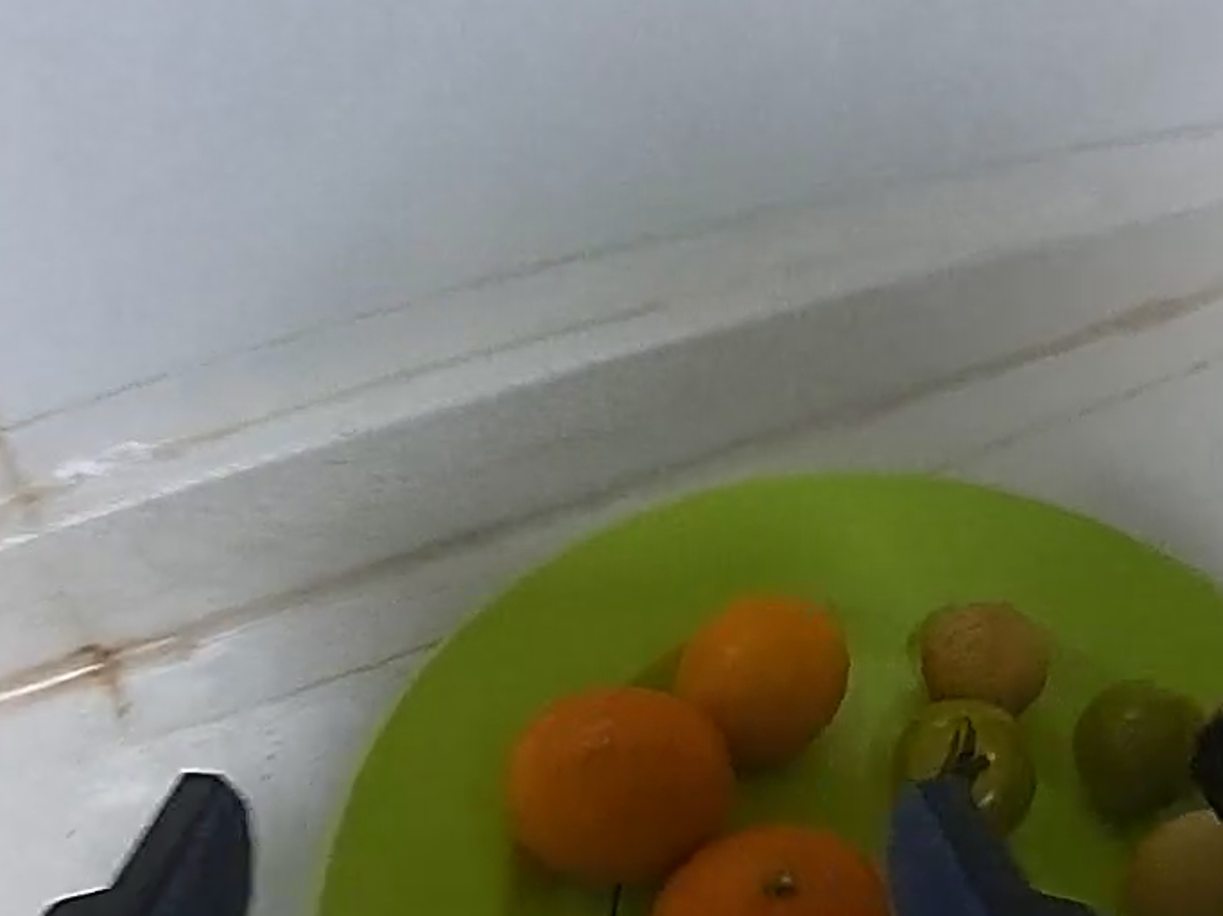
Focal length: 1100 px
When the large orange near (617, 782) is pulled away from the green fruit near (1136, 734), which side of the large orange near (617, 782) goes first, right or left? Answer: Left.
Say someone nudges the green fruit near (1136, 734) straight away from the middle of the picture. Would it slide left or right? Answer: Right.
